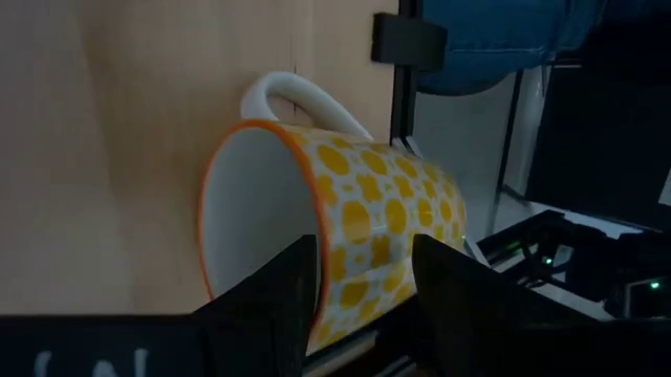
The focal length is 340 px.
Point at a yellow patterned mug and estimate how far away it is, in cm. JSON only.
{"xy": [322, 198], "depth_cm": 9.5}
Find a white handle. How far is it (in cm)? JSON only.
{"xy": [283, 84], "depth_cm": 16.0}
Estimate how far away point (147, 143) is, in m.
0.14
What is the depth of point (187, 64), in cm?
13.9
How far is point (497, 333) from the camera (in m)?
0.06
